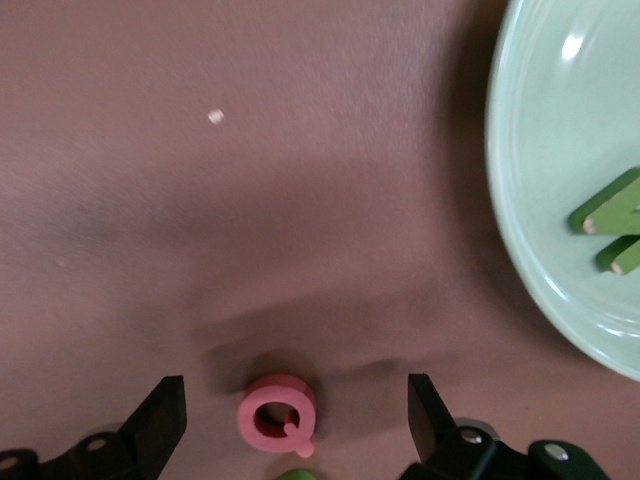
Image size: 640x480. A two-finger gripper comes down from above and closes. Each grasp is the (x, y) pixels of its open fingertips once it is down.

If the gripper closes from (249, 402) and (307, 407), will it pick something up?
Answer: No

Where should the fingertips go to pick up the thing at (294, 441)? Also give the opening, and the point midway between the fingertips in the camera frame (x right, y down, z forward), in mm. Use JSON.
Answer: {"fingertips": [[212, 408], [341, 421]], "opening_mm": 54, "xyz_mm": [-19, 73, 162]}

